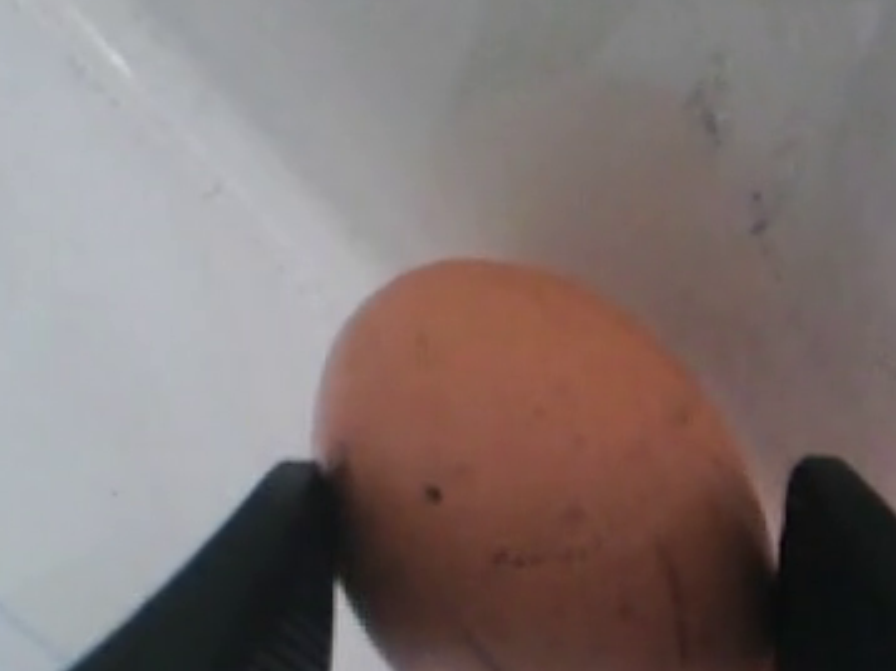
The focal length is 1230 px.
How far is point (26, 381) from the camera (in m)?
0.172
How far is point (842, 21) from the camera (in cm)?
11.8
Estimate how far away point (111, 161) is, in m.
0.145
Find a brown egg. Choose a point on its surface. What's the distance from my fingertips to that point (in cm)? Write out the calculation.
Where the fingertips would meet: at (561, 546), depth: about 12.0 cm
Brown egg: at (556, 552), depth: about 10.7 cm
Ahead = object depth - fingertip depth = 10.7 - 12.0 = -1.3 cm
Right of the fingertips: about 0.0 cm
Down from the fingertips: about -0.3 cm
Straight-line distance = sqrt(ahead^2 + right^2 + down^2) = sqrt((-1.3)^2 + 0.0^2 + (-0.3)^2) = 1.3 cm
